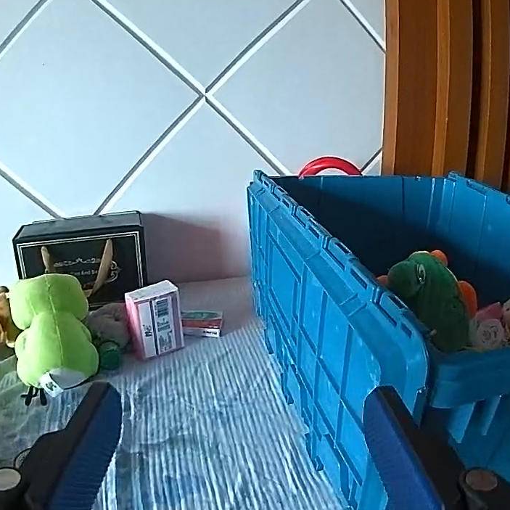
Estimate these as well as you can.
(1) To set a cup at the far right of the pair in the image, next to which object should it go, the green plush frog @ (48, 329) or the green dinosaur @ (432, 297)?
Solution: The green dinosaur
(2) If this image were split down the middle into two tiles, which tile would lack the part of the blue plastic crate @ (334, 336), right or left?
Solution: Left
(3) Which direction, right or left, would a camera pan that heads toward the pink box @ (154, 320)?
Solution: Left
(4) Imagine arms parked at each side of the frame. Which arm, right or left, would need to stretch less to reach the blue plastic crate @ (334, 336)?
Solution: Right
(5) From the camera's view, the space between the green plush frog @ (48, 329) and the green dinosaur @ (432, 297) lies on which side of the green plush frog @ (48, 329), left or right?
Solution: Right
